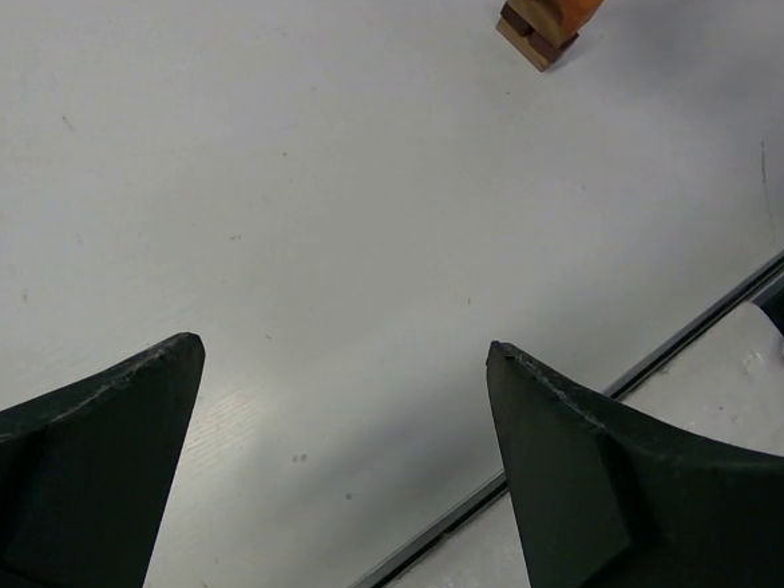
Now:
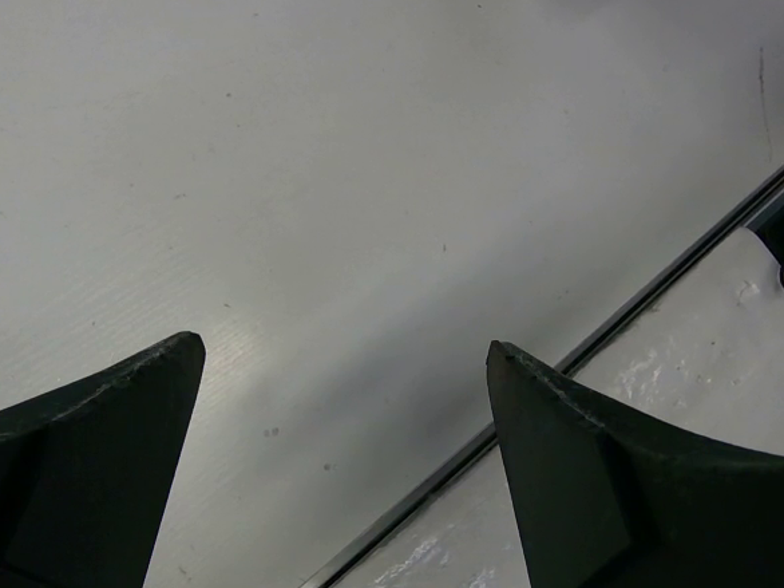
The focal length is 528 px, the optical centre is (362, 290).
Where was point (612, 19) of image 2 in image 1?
[626, 110]
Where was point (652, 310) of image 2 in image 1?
[662, 372]
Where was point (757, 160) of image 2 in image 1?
[762, 241]
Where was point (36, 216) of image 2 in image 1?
[108, 246]
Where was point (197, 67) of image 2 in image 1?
[259, 129]
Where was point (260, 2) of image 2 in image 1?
[318, 78]
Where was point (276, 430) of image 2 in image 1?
[304, 457]
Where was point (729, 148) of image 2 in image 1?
[735, 228]
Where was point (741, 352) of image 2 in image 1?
[749, 420]
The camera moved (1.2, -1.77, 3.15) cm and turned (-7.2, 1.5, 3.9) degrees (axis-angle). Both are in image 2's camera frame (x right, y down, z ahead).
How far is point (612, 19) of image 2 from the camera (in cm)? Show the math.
In image 1: (626, 110)
Lens distortion: small
Without the rotation = (626, 110) rotated by (7.2, -1.5, -3.9) degrees = (607, 17)
Parallax in x = 607 − 612 = -5 px, too small to triangulate
Depth ≈ 41.2 cm
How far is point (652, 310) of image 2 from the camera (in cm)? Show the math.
In image 1: (662, 372)
Lens distortion: small
Without the rotation = (662, 372) rotated by (7.2, -1.5, -3.9) degrees = (644, 285)
Parallax in y = 285 − 310 = -25 px
Pixels from centre = 285 − 290 = -5 px
Depth = (focal length × move down − pixels from centre × move ahead) / parallax = (528 × (-1.77) − (-5) × 3.15) / (-25) = (-934.56 − (-15.75)) / (-25) = -918.81 / (-25) = 36.8 cm
